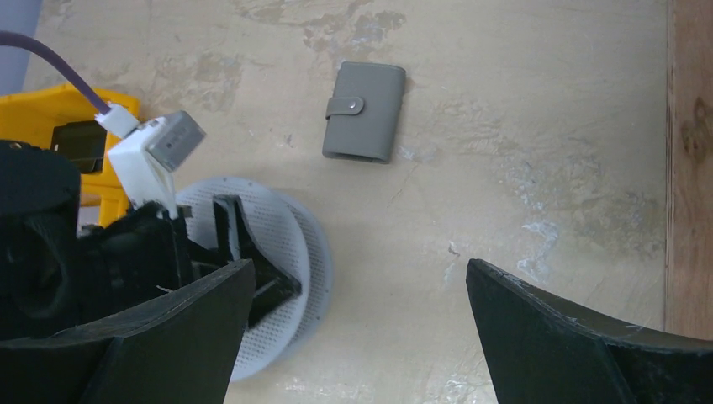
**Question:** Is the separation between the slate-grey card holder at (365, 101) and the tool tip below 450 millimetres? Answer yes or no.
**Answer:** Yes.

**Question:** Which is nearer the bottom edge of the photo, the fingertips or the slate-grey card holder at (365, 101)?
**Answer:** The fingertips.

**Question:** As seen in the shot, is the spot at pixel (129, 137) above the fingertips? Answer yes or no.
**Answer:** Yes.

